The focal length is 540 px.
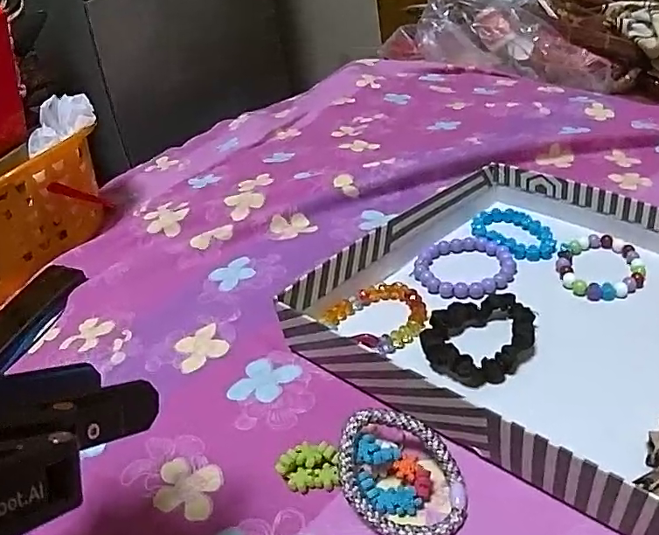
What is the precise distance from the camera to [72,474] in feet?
0.382

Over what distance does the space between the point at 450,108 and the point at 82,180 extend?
0.469 m

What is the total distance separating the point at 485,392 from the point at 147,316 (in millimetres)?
264

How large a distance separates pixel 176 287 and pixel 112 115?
1.005 metres

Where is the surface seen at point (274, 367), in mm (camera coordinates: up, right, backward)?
(-58, -33, -316)

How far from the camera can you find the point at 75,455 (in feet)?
0.388

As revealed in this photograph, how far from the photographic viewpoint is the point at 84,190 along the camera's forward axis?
56.0cm

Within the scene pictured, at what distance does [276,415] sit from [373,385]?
5.7 centimetres

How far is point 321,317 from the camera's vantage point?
333 millimetres

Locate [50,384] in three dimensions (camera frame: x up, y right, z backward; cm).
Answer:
(-3.7, -11.1, -18.7)

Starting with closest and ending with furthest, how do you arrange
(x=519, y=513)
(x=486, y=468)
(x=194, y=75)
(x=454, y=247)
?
(x=519, y=513)
(x=486, y=468)
(x=454, y=247)
(x=194, y=75)

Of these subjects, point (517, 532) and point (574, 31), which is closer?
point (517, 532)

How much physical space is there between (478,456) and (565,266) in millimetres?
161

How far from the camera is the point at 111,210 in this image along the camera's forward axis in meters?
0.631

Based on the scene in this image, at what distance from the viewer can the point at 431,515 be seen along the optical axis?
0.208 metres

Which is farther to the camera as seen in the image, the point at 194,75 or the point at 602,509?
the point at 194,75

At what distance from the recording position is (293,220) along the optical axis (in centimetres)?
47.0

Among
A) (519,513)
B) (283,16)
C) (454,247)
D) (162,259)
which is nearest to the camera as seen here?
(519,513)

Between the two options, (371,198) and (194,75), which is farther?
(194,75)

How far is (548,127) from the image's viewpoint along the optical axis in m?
0.606

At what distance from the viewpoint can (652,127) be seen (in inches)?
23.05

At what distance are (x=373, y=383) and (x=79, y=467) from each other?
0.170 meters

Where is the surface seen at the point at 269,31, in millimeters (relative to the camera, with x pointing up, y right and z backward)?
(715, -204, -1496)
